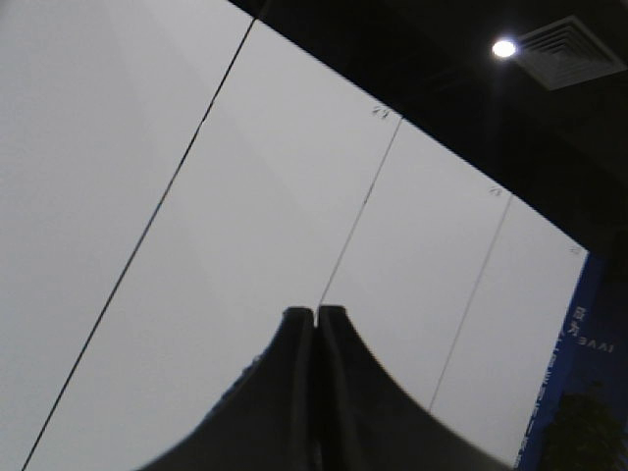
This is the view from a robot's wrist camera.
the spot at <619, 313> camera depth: 5.8 m.
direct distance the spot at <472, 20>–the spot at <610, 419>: 4.1 m.
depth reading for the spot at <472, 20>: 3.9 m.
